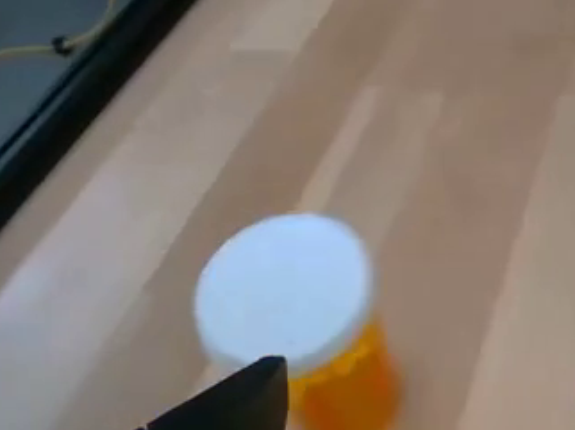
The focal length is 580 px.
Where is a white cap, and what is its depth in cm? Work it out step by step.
Location: (284, 289)
Opposite edges: (198, 282), (370, 303)
Span in pixels = √((370 - 198)² + (303 - 282)²) = 173 px
Real span ≈ 4.4 cm
Depth = focal length · real span / span in pixels = 580 · 4.4 / 173 = 14.8 cm
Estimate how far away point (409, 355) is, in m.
0.193
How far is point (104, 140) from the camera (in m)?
0.296
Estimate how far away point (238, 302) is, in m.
0.139
